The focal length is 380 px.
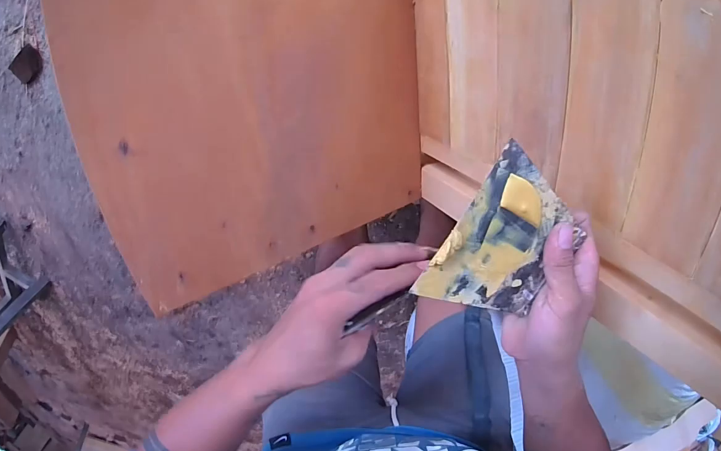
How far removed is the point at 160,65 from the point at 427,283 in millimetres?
292

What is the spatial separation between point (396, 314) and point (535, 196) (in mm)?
1150

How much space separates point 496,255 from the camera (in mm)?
231

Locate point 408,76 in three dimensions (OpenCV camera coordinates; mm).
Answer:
(57, -176, 425)

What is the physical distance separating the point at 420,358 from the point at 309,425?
0.189m

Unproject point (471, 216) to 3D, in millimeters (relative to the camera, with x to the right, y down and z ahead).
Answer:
(65, -5, 218)

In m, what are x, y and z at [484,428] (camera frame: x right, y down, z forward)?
(0.155, 0.263, 0.418)

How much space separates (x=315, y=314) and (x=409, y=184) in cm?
29.7

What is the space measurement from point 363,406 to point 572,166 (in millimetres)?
389

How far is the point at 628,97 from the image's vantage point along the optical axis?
214 mm

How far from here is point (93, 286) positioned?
118.9 cm

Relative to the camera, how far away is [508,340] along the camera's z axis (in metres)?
0.262

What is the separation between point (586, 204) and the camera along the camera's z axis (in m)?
0.283

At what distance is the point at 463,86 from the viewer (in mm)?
369

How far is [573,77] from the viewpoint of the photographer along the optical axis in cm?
25.0

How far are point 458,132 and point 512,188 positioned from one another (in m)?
0.210

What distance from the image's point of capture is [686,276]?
21.1cm

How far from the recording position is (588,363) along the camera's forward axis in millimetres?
637
